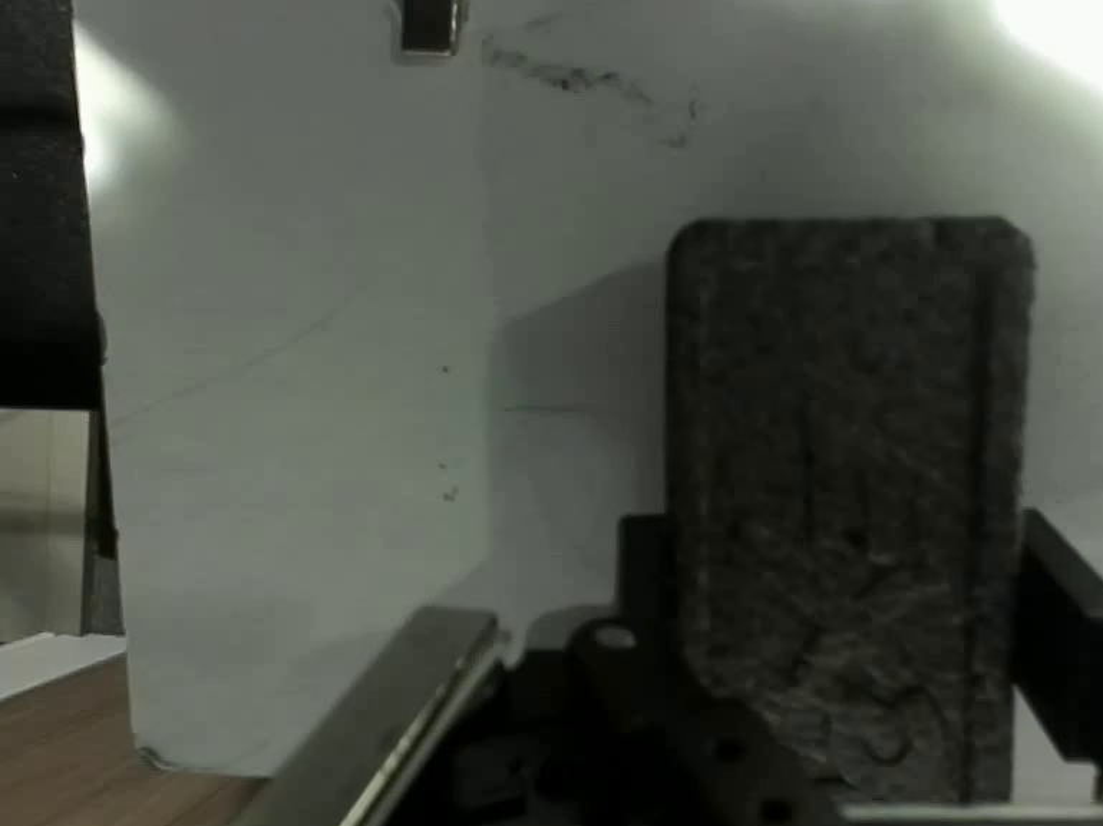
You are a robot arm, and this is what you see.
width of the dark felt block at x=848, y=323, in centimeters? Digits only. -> 4.9
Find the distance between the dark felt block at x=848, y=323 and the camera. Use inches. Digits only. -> 5.9
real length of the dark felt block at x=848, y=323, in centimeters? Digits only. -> 8.1
